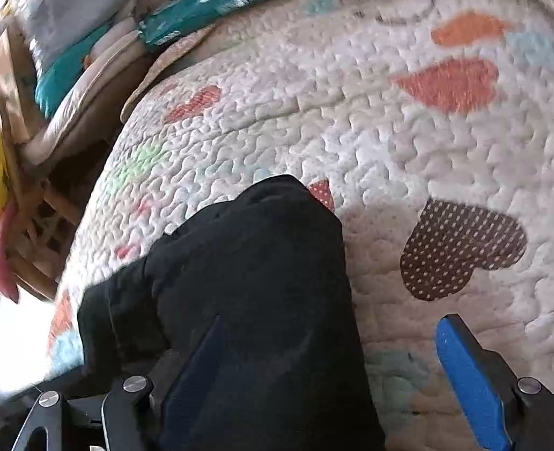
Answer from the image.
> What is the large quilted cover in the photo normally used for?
It is normally used to cover a bed and keep people warm.
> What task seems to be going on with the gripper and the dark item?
The gripper seems to be handling a piece of dark cloth, perhaps to fold or pick it up.
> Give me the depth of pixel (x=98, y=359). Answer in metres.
about 0.181 m
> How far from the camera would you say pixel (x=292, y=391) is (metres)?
about 0.128 m
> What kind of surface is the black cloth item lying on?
A pale quilted cover with heart shapes
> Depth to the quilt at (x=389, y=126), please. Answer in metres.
about 0.255 m
